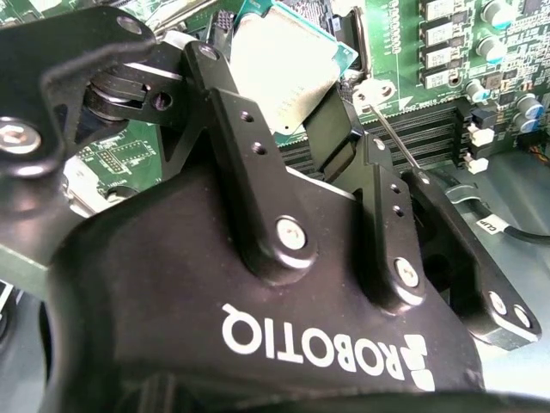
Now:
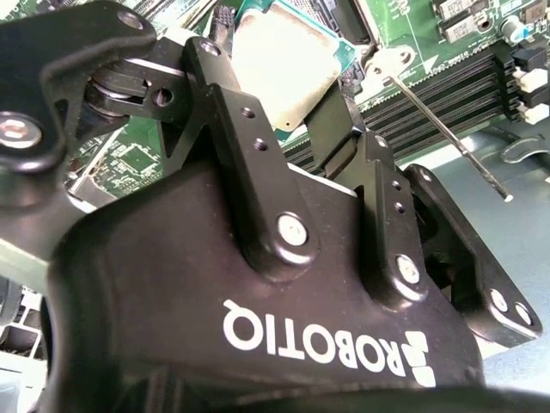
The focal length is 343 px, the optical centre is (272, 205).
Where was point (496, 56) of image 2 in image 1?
[458, 109]
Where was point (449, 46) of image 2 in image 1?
[423, 91]
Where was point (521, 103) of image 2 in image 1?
[468, 154]
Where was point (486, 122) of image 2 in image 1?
[435, 164]
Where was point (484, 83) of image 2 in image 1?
[443, 130]
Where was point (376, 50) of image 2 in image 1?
[365, 78]
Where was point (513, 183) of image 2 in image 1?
hidden
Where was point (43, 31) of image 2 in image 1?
on the gripper
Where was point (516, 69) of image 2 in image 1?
[471, 124]
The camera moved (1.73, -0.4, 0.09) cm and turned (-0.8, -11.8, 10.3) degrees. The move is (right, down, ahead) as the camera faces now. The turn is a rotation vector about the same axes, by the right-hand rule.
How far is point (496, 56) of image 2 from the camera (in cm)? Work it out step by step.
Same point in image 1: (458, 109)
Lens distortion: small
With the camera's turn undone = (458, 109) rotated by (0.8, 11.8, -10.3) degrees = (538, 46)
Parallax in x = 538 − 496 = 42 px
Pixels from centre = 538 − 272 = 266 px
Depth = (focal length × move right − pixels from centre × move ahead) / parallax = (343 × 1.73 − 266 × 0.09) / 42 = (593.39 − 23.94) / 42 = 569.45 / 42 = 13.6 cm
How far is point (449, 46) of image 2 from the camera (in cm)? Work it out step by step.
Same point in image 1: (423, 91)
Lens distortion: small
With the camera's turn undone = (423, 91) rotated by (0.8, 11.8, -10.3) degrees = (490, 37)
Parallax in x = 490 − 449 = 41 px
Pixels from centre = 490 − 272 = 218 px
Depth = (focal length × move right − pixels from centre × move ahead) / parallax = (343 × 1.73 − 218 × 0.09) / 41 = (593.39 − 19.62) / 41 = 573.77 / 41 = 14.0 cm
